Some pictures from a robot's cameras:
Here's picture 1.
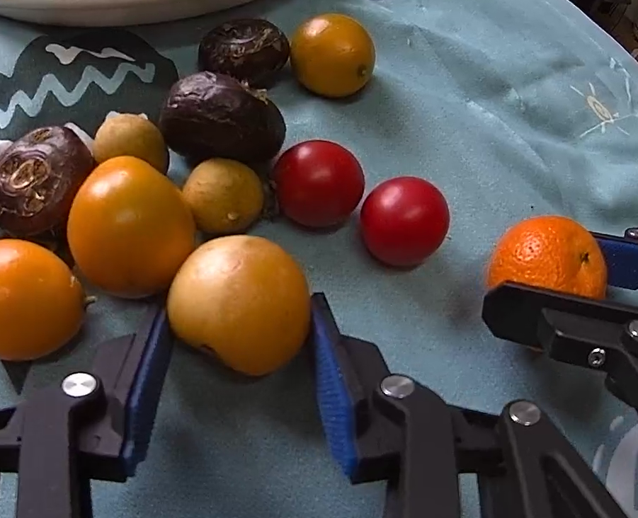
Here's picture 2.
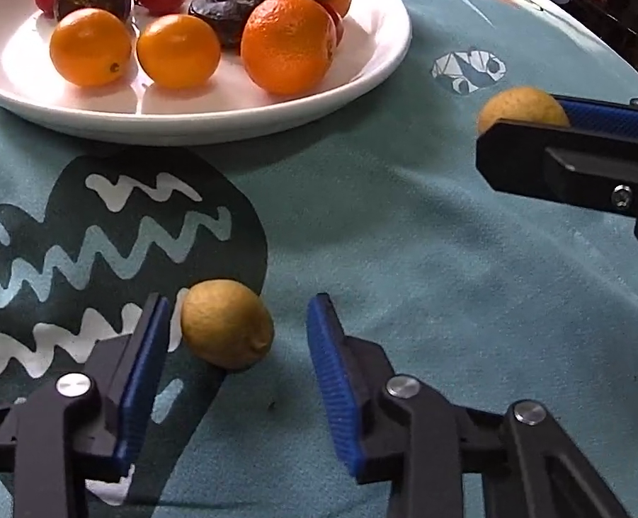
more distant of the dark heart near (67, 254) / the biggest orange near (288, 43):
the biggest orange
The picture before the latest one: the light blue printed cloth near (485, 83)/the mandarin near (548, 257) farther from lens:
the light blue printed cloth
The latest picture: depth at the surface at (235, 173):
0.17 m
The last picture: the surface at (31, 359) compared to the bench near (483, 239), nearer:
the surface at (31, 359)
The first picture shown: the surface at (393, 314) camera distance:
0.14 m
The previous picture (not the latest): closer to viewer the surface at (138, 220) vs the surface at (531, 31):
the surface at (138, 220)
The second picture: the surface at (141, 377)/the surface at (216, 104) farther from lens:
the surface at (216, 104)
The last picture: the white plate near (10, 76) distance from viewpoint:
0.15 m
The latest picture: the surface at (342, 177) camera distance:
0.17 m
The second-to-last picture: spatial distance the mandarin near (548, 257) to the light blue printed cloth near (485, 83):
0.14 m
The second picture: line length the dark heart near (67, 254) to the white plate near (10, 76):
0.11 m
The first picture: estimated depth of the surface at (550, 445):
0.07 m
